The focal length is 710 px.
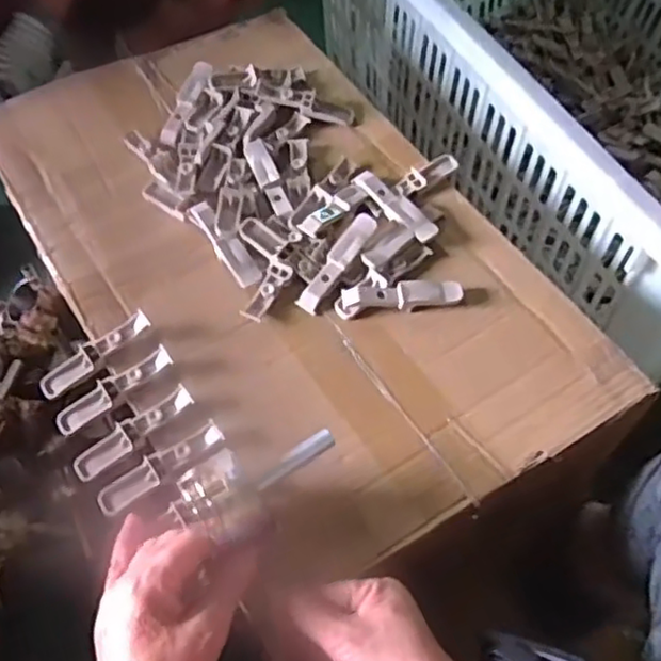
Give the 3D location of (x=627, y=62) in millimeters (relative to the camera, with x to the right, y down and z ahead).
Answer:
(483, -436, 1166)

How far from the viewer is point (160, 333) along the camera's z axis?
0.591 m

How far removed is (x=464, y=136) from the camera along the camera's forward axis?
812 mm

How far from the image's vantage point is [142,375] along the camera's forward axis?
0.561 meters

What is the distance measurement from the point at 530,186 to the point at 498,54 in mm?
143

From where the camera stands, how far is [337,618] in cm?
42.8

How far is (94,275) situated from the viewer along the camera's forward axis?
0.630m

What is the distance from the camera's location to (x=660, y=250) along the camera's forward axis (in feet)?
1.886

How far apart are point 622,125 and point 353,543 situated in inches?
34.15

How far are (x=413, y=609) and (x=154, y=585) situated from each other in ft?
0.516

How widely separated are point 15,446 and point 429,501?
521mm

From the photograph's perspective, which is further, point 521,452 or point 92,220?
point 92,220

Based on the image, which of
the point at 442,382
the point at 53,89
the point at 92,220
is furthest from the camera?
the point at 53,89

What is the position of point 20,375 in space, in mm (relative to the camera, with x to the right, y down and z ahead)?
(-353, 52, 803)

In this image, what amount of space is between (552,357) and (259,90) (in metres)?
0.388

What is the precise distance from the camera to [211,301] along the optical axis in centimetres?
61.0

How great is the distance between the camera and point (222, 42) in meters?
0.776

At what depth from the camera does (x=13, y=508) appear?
797 mm

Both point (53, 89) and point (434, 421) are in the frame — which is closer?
point (434, 421)

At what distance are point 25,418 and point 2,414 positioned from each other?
0.156ft

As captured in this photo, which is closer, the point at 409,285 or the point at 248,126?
the point at 409,285

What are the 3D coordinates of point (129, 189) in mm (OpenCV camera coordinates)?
(-193, -135, 679)

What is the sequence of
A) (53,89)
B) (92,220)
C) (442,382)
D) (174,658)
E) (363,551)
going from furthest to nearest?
1. (53,89)
2. (92,220)
3. (442,382)
4. (363,551)
5. (174,658)
